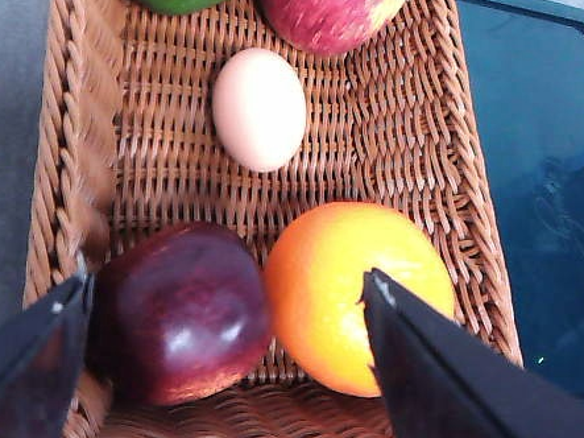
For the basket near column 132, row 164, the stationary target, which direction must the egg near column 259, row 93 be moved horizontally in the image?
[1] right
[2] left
2
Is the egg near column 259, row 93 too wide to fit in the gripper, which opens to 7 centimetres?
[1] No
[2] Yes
1
